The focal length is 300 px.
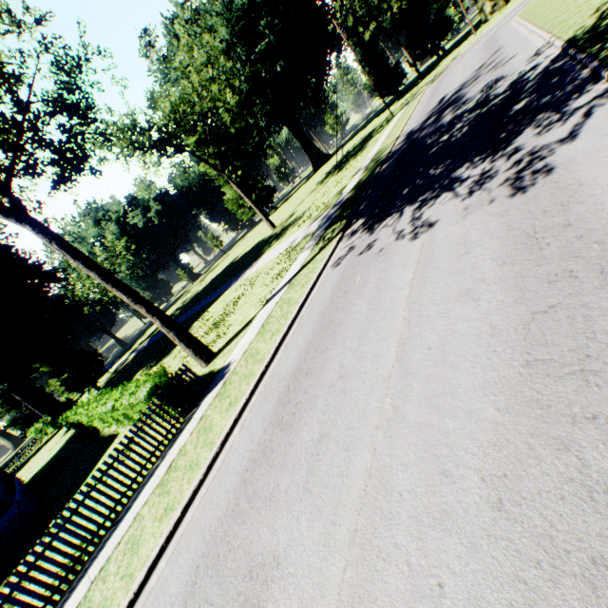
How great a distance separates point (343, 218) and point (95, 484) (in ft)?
46.1

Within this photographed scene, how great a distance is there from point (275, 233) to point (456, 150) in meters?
24.2

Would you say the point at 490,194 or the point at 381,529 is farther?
the point at 490,194

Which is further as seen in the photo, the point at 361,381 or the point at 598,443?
the point at 361,381

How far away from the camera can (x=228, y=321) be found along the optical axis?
16984mm

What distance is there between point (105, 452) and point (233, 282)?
16199 mm

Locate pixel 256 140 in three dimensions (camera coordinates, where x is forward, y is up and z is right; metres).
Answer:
(59.31, 31.97, -9.17)

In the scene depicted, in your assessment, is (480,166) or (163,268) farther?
(163,268)

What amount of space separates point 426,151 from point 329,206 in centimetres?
852

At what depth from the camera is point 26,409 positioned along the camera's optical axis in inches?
2158

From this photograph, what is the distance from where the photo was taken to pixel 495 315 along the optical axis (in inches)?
178

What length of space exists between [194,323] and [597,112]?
25068 mm

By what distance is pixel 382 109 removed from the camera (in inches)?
2675

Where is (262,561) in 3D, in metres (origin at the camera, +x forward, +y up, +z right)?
(4.20, -3.56, -0.57)

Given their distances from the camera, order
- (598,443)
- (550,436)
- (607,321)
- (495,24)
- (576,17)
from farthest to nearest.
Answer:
(495,24)
(576,17)
(607,321)
(550,436)
(598,443)

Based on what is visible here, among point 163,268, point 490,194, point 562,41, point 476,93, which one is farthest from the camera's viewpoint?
point 163,268

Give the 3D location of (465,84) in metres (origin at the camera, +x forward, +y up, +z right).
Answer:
(20.42, 14.77, 10.82)

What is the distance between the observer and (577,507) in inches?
98.7

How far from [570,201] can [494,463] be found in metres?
4.72

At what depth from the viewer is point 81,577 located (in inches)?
282

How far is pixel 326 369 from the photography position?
6.64 metres

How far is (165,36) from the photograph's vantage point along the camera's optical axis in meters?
46.8

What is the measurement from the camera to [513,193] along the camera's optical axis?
21.8ft
